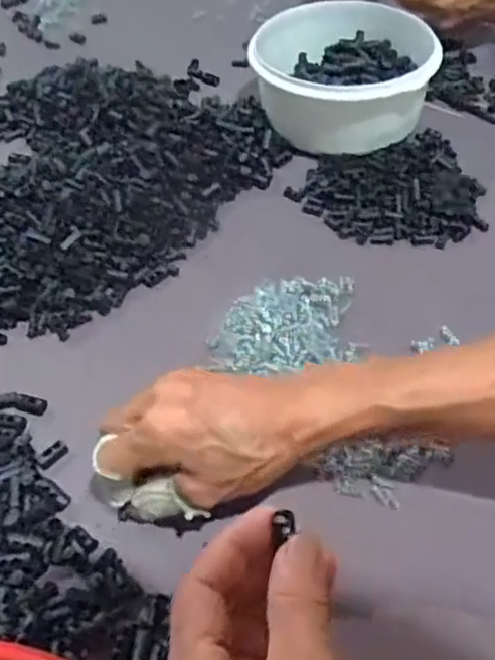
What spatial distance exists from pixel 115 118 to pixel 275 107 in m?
0.139

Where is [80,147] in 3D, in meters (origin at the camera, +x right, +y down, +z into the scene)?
(-0.142, -0.156, 0.578)

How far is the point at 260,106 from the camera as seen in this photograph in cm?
61.2

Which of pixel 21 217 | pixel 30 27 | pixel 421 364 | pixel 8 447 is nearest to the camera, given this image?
pixel 421 364

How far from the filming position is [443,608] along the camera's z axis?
0.353 metres

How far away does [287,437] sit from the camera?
0.337 meters

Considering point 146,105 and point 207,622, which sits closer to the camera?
point 207,622

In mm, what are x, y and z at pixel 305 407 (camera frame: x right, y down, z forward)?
(29, 38, 339)

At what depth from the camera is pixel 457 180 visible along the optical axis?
551 mm

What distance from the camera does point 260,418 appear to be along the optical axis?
13.39 inches

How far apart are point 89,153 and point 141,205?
0.272ft

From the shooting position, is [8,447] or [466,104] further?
[466,104]

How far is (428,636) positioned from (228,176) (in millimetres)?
370

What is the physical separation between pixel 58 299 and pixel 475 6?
49.8 cm

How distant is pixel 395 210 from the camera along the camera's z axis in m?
0.532

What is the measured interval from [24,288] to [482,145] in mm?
409

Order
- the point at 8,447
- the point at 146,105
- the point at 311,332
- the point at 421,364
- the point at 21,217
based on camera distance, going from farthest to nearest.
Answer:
1. the point at 146,105
2. the point at 21,217
3. the point at 311,332
4. the point at 8,447
5. the point at 421,364

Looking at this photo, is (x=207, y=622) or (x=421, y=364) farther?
(x=421, y=364)

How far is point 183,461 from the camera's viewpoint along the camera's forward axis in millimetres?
341

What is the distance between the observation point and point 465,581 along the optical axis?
0.360 m

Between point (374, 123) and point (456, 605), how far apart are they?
380mm

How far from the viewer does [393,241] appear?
1.713ft

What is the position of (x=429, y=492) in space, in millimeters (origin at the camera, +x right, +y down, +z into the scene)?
(102, 91, 388)
